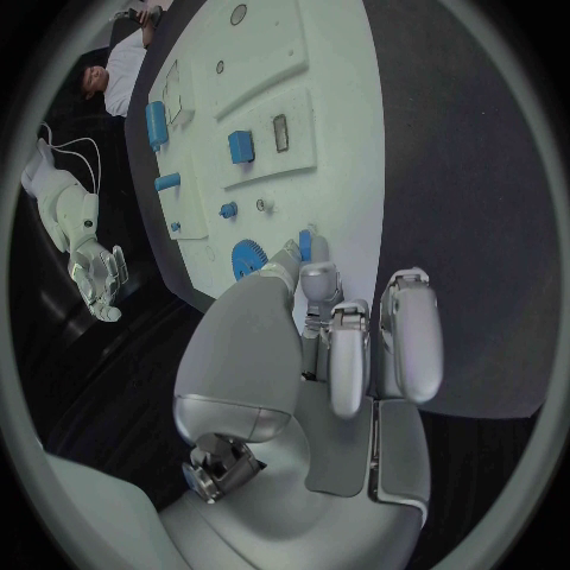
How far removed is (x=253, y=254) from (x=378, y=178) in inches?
5.25

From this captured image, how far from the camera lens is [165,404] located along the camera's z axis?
1.625 feet

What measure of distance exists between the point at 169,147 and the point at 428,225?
35.6 centimetres

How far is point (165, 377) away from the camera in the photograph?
1.950 ft

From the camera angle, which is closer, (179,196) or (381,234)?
(381,234)

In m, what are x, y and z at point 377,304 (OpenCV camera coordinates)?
(0.084, 0.014, 0.135)

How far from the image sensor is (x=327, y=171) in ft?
0.36

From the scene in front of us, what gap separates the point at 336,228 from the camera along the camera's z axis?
127mm

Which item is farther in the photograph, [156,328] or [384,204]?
[156,328]

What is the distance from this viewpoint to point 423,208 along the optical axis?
0.286ft

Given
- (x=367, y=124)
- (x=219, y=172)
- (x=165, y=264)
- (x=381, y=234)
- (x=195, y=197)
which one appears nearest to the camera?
(x=367, y=124)

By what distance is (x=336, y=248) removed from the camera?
0.440 feet

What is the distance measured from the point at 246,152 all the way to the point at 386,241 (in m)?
0.13

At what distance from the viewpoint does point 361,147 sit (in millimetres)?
92

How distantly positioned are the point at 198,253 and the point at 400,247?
0.29 m

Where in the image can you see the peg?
(304,246)

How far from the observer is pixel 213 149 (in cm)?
14.5

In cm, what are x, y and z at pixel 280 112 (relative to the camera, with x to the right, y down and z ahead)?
(-0.5, -10.9, 9.8)
